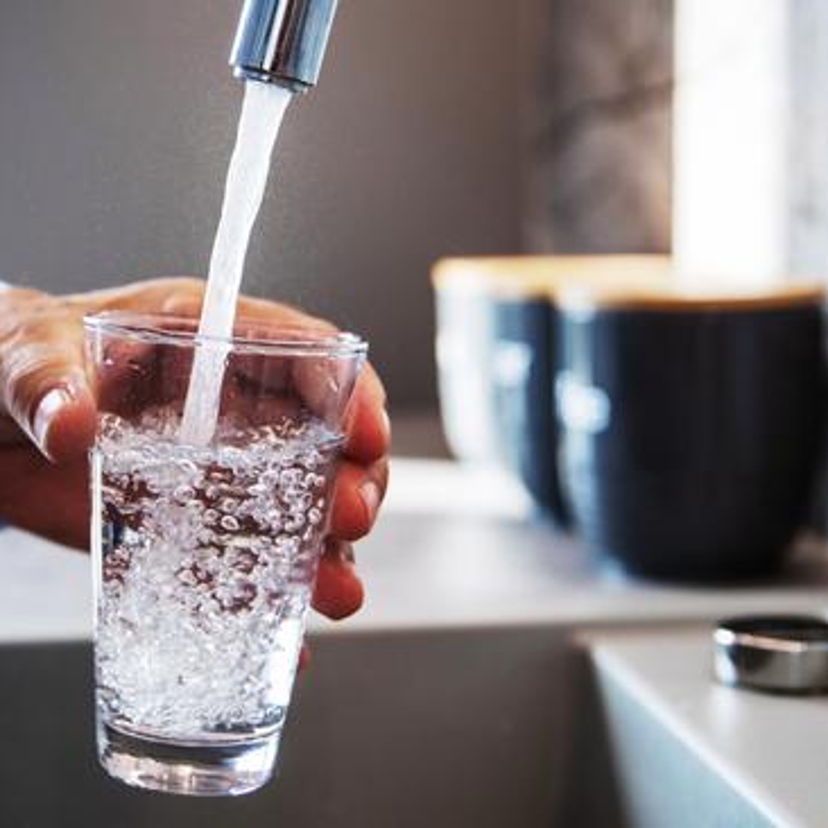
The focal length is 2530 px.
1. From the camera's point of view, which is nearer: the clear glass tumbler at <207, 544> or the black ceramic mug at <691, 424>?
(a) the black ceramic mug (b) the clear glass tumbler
b
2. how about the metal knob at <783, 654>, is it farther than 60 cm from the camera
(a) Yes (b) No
a
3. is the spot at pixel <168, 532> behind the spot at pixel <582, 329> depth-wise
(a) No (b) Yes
a
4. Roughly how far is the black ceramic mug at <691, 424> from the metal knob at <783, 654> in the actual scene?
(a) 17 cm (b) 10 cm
a
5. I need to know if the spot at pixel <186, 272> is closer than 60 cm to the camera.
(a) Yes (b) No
b
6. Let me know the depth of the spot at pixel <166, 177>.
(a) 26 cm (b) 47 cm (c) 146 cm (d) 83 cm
d
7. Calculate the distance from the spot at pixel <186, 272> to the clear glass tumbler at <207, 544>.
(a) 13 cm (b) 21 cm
a
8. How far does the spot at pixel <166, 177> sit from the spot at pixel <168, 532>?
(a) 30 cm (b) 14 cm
b
